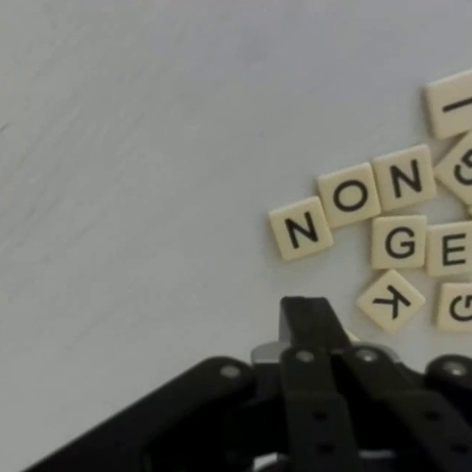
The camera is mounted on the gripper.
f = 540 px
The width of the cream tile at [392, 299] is 2 cm.
